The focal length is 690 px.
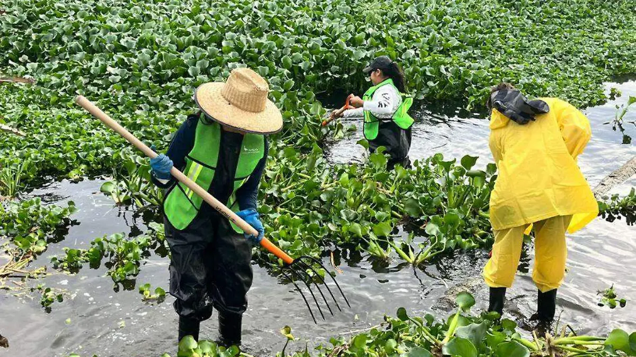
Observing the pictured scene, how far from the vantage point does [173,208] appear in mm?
3744

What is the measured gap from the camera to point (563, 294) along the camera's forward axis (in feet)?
16.8

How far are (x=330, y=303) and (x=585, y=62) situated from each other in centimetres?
851

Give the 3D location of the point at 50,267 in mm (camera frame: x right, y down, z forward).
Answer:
(-2003, 669, 5137)

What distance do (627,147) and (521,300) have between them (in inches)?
171

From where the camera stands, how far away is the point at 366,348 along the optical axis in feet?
12.7

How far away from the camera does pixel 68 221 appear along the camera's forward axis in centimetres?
585

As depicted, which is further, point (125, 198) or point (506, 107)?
point (125, 198)

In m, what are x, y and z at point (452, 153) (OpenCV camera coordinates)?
(1.57, -0.29, 8.00)

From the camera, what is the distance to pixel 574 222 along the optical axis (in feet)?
14.6

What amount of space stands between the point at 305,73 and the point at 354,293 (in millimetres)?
4643

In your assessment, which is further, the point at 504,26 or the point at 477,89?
the point at 504,26

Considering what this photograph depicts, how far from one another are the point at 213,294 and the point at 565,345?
81.0 inches

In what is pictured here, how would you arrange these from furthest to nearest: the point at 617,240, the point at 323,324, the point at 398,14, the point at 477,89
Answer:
the point at 398,14 > the point at 477,89 > the point at 617,240 > the point at 323,324

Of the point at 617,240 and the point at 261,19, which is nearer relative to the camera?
the point at 617,240

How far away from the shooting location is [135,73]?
27.3ft

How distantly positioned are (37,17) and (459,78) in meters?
6.16

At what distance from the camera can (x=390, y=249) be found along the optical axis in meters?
5.64

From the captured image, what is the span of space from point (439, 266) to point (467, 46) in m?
6.38

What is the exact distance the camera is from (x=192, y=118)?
3574mm

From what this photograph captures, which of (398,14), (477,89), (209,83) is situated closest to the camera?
(209,83)

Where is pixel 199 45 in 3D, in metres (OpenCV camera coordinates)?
(-1.60, -1.80, 9.26)

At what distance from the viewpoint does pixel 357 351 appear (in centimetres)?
382
